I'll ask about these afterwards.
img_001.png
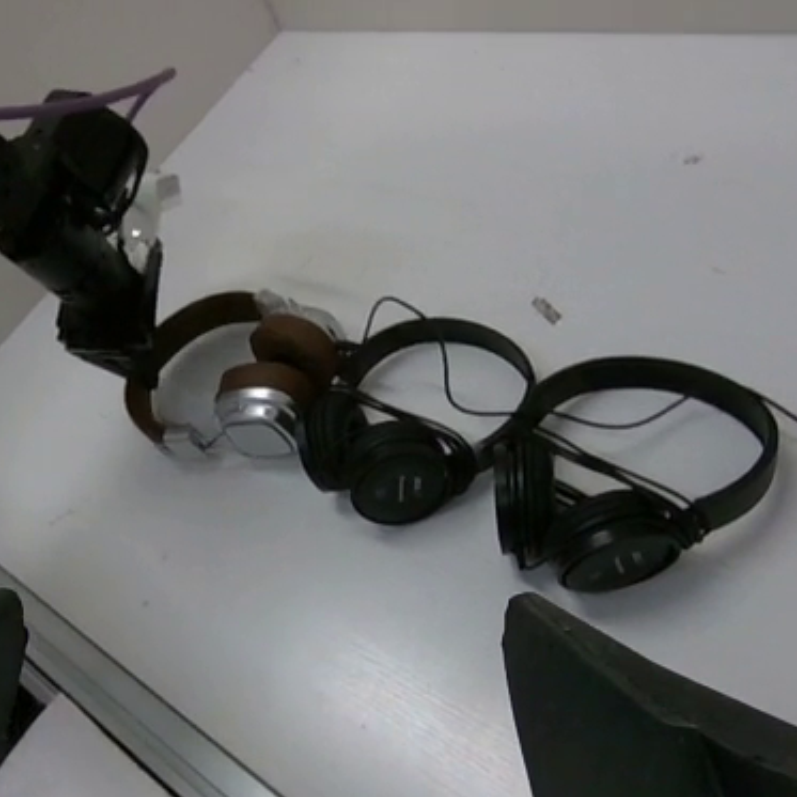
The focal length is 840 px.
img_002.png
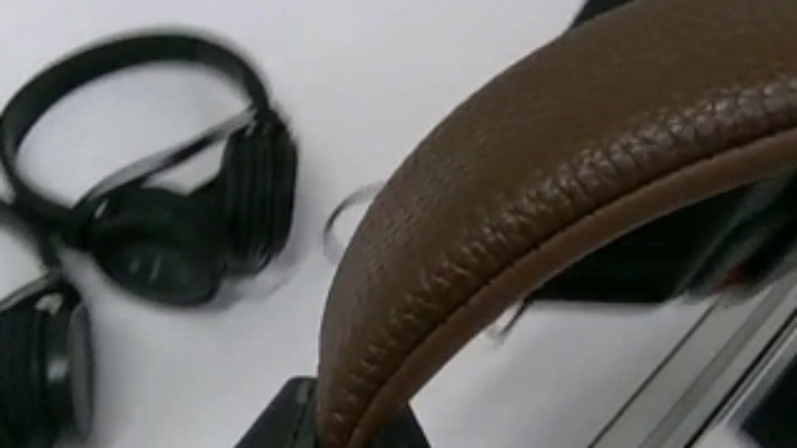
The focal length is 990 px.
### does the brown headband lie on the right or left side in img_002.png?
right

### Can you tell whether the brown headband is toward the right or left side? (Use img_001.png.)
left

